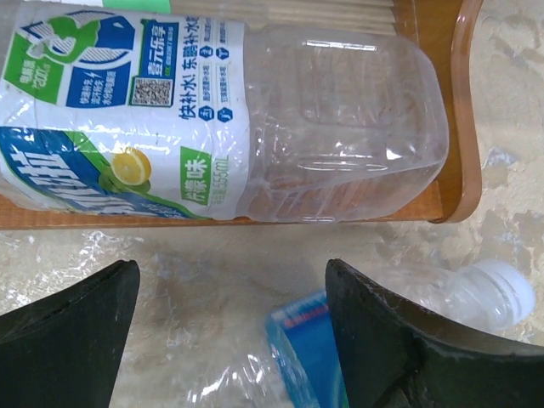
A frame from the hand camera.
### Does a push to the left in the image carry the white cap seen at [515, 286] away from or toward the bottle seen at [303, 139]?
Toward.

### If pixels are streamed from the bottom row upward, does the white cap seen at [515, 286] arrive after the bottle seen at [303, 139]?
No.

### If the white cap seen at [515, 286] were moved to the opposite side of the gripper, would it then be to the right of the gripper from the camera's view?
No.

### If this photo were rotated 180 degrees, which would then sit nearer the top edge, the bottle seen at [303, 139] or the white cap seen at [515, 286]?
The white cap.

### Would the white cap seen at [515, 286] lead if the bottle seen at [303, 139] and the white cap seen at [515, 286] got reeled in toward the camera together?
No.

